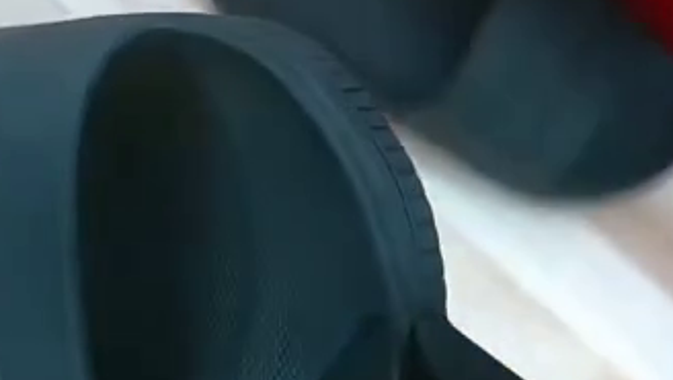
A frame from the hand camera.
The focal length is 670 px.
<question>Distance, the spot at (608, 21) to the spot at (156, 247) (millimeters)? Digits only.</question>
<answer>226</answer>
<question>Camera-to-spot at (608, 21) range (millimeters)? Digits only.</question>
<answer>285</answer>
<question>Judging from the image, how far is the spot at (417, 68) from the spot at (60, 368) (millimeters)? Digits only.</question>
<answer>206</answer>
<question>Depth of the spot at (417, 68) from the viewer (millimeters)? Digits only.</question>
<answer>291</answer>
